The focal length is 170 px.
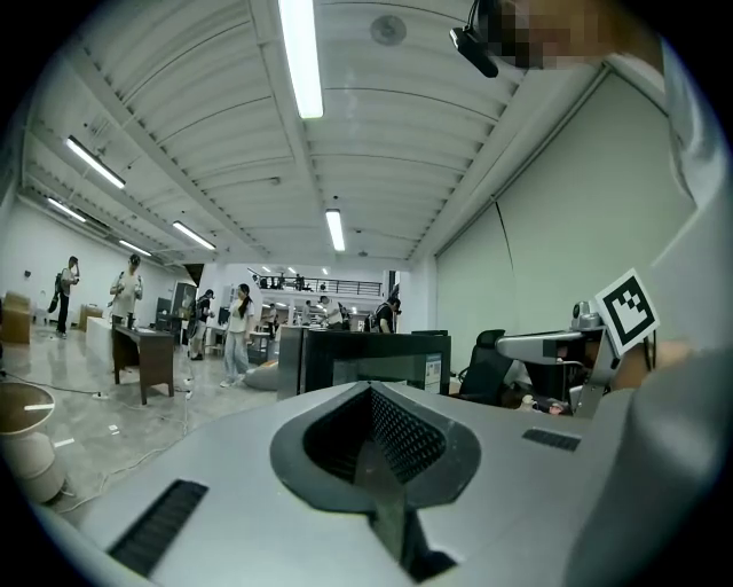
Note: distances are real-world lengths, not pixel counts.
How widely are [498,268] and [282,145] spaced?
275.3cm

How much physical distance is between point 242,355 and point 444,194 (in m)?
3.886

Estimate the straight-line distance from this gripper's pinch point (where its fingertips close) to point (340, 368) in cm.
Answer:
17.7

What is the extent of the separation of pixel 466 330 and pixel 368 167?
246.0cm

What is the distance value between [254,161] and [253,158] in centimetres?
3.7

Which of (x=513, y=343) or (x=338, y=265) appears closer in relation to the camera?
(x=513, y=343)

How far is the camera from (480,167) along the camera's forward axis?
1434 millimetres

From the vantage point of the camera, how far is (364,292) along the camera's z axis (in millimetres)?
4543

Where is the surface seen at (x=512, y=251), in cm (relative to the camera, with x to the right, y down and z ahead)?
(148.2, -44.1, 142.0)

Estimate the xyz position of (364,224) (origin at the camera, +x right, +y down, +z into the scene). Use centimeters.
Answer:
(-3.9, -126.6, 294.3)

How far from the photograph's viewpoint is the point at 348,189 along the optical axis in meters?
2.160

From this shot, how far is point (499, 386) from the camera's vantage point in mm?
1030

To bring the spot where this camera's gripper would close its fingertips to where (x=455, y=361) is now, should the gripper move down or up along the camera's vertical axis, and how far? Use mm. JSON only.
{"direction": "down", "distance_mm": 949}

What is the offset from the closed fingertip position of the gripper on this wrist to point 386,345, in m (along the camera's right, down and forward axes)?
(0.029, 0.044, 0.211)

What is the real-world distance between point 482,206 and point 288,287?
14.907 ft

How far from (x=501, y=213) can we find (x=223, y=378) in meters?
4.603

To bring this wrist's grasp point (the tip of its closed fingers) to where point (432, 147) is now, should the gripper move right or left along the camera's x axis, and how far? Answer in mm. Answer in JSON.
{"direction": "right", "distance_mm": 689}

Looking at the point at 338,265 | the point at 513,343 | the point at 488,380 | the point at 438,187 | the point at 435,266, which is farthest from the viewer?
the point at 338,265

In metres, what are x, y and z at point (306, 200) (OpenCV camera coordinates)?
(-0.922, -1.446, 2.351)

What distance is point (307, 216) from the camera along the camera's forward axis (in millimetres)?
2732

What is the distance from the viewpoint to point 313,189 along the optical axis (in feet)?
6.222

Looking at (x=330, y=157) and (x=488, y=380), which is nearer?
(x=488, y=380)

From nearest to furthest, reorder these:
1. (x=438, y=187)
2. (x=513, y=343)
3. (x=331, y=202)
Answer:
1. (x=513, y=343)
2. (x=438, y=187)
3. (x=331, y=202)

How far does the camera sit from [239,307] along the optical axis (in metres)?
2.310

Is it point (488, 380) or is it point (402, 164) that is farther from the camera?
point (402, 164)

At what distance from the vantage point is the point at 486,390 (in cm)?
113.4

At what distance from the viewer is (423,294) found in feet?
10.969
